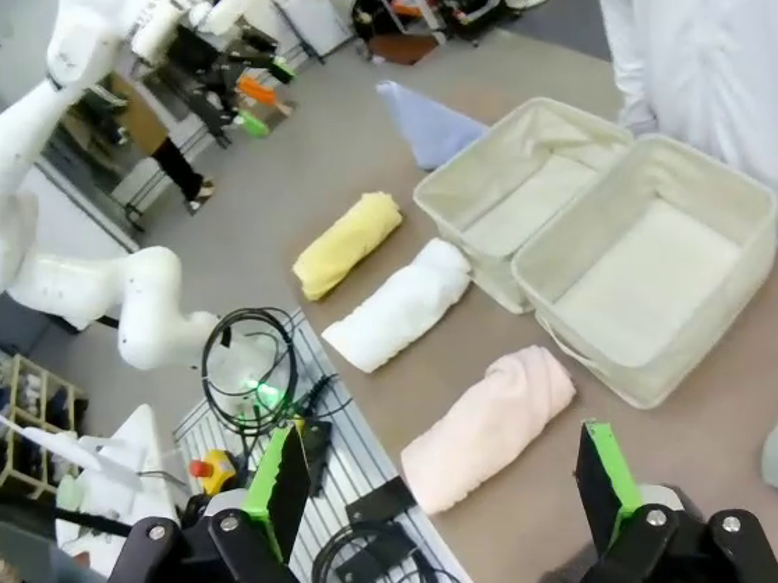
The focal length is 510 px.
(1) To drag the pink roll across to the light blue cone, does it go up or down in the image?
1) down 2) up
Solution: 2
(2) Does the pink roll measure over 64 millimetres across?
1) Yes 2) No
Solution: 1
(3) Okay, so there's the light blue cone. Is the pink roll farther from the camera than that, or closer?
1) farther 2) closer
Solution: 2
